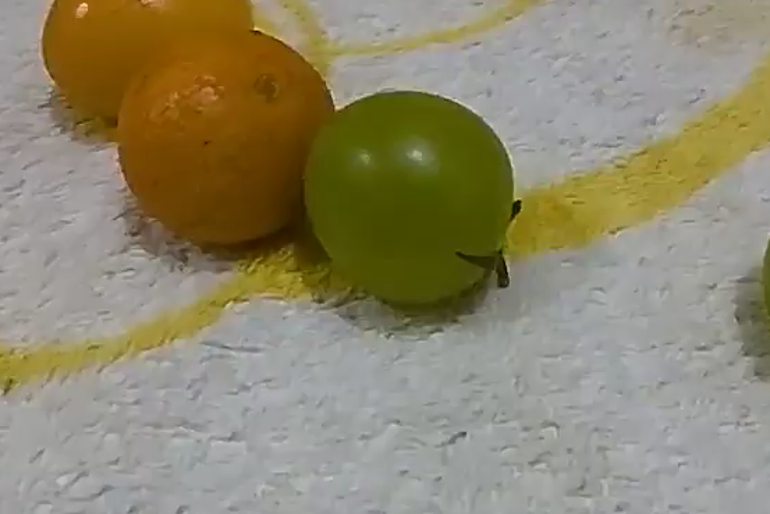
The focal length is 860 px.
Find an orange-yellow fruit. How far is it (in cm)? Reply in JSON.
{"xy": [213, 128], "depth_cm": 13.4}
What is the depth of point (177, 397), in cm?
13.3
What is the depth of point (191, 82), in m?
0.134
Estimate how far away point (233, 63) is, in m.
0.137
